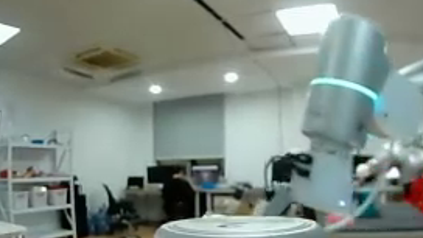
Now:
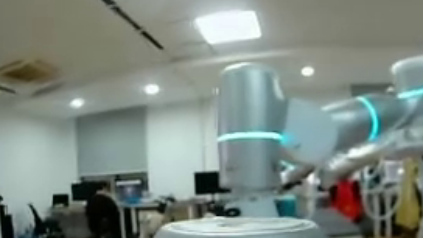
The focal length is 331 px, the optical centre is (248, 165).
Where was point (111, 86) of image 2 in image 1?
[189, 74]
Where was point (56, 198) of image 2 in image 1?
[131, 180]
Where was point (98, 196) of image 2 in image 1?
[175, 180]
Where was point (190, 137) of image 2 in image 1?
[268, 126]
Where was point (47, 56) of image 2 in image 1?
[125, 44]
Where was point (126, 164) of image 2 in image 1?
[203, 149]
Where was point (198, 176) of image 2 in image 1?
[275, 164]
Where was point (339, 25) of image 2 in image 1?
[417, 20]
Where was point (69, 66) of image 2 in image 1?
[147, 54]
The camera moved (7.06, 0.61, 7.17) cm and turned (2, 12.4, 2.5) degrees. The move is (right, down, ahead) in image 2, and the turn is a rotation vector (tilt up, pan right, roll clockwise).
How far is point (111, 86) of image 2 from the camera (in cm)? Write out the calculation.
In image 1: (189, 74)
Lens distortion: too large to triangulate
Depth ≈ 433.3 cm
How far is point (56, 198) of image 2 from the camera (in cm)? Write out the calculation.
In image 1: (131, 180)
Lens distortion: too large to triangulate
Depth ≈ 504.2 cm
